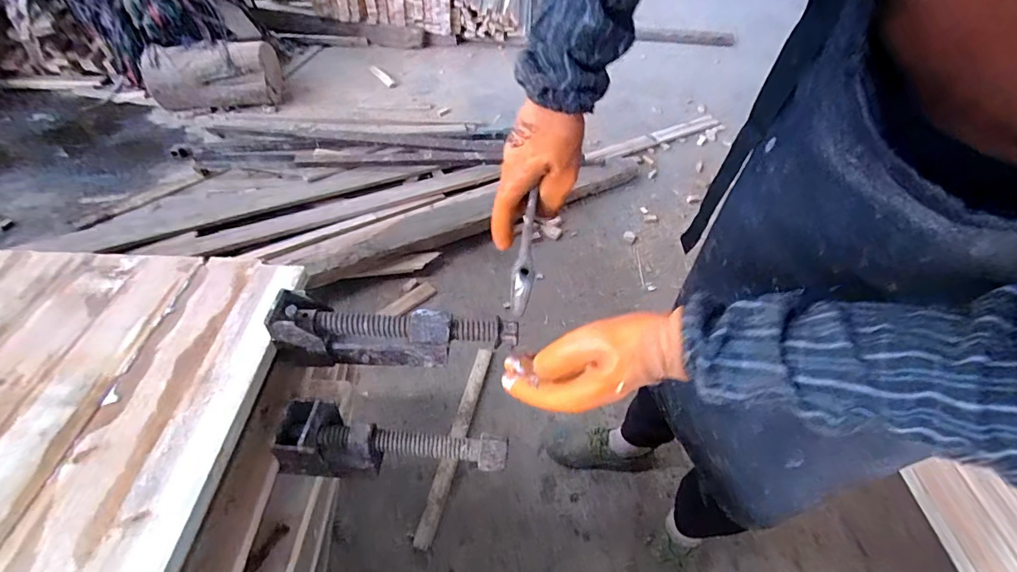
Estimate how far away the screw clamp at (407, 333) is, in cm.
44.2
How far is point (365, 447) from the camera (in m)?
0.395
